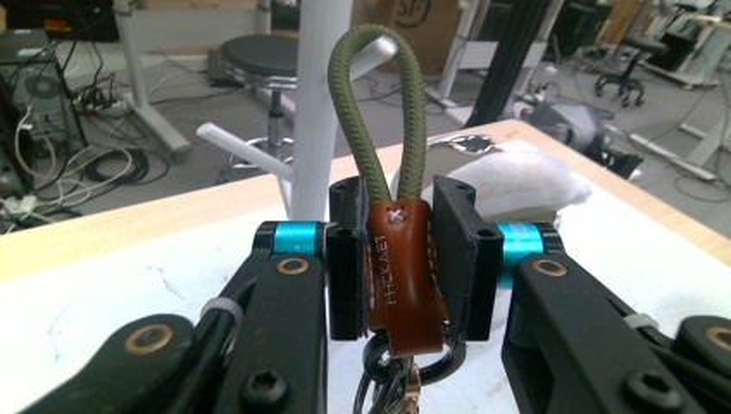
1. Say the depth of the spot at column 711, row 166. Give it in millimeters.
2388 millimeters from the camera.
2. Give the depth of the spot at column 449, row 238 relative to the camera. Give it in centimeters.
I'd estimate 8.9 centimeters.
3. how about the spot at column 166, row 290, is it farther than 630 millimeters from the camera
No.
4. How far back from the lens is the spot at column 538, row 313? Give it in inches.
Its depth is about 2.5 inches.
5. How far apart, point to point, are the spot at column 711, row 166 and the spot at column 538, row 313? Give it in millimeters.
Approximately 3205 millimeters.
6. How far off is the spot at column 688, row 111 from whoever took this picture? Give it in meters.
3.235 meters from the camera.
